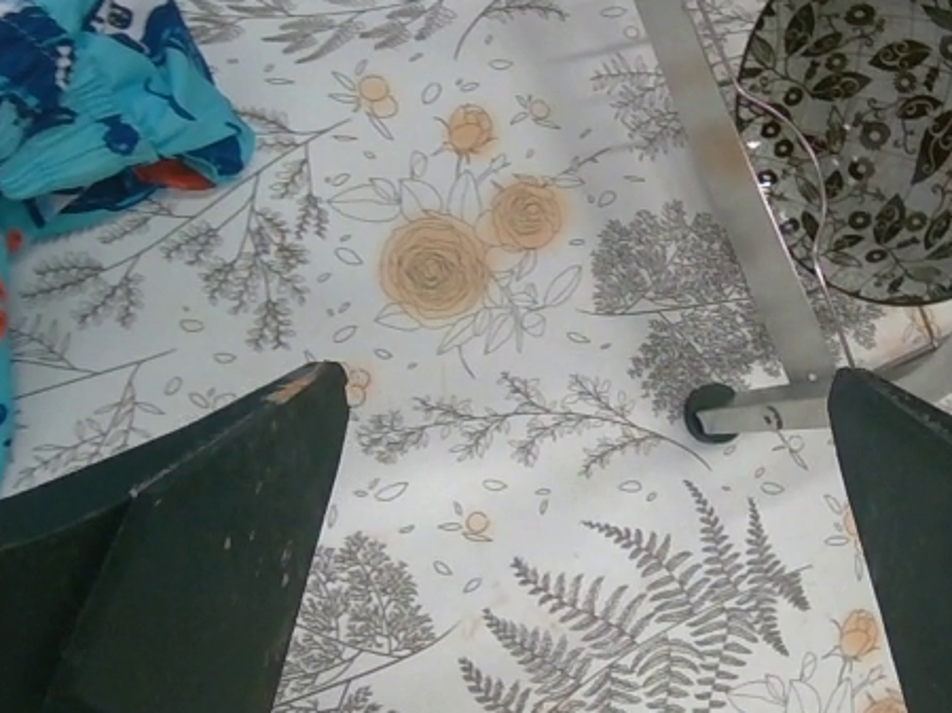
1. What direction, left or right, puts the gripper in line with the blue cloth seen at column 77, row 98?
left
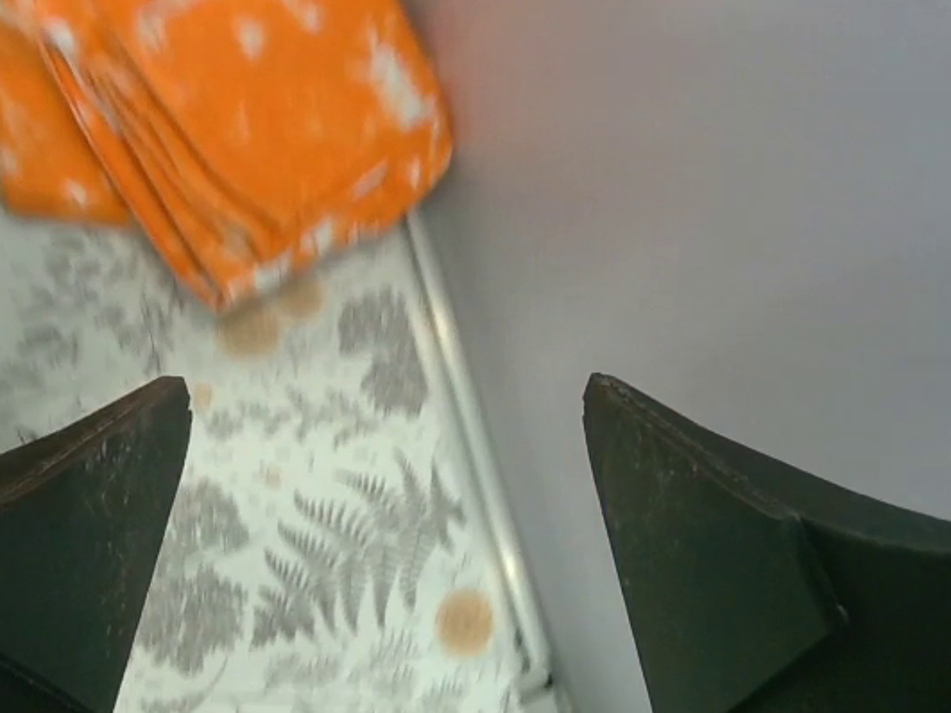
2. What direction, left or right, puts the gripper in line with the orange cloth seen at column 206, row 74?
left
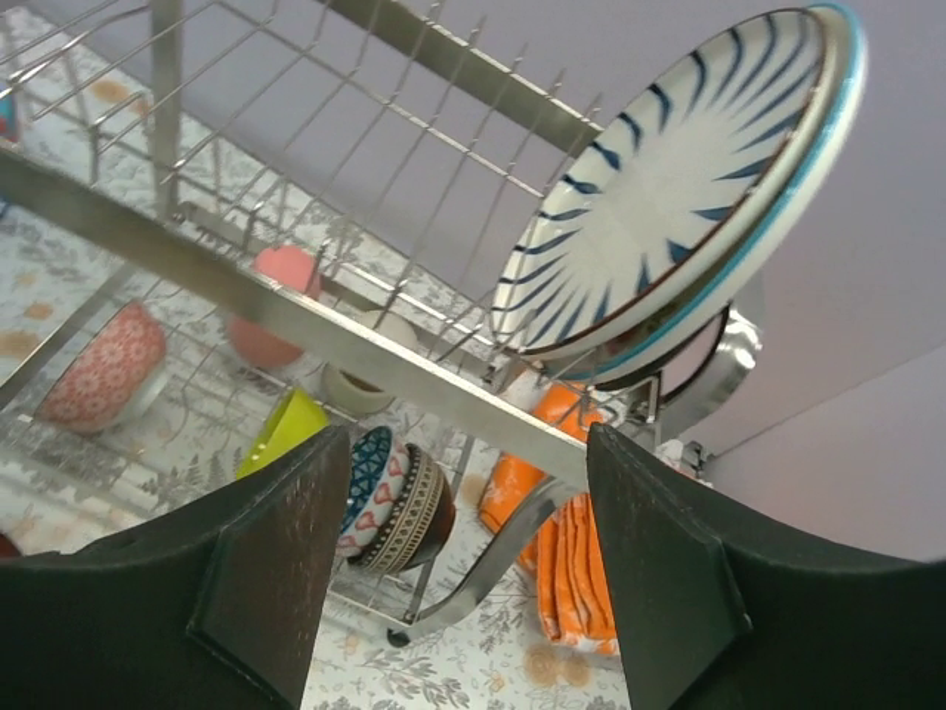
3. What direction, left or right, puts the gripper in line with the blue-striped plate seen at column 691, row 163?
right
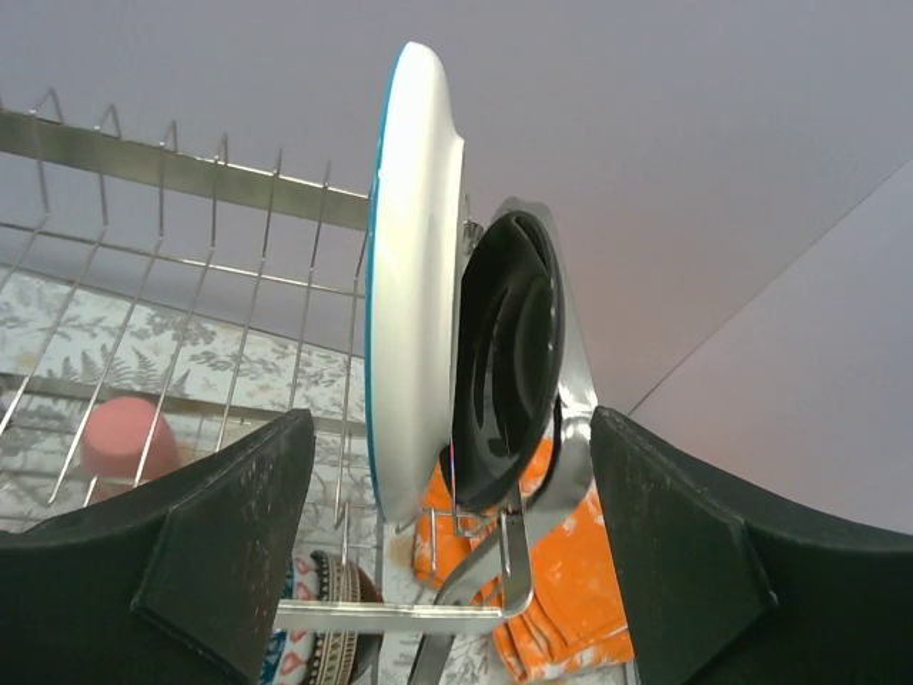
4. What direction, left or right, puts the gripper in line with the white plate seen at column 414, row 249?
left
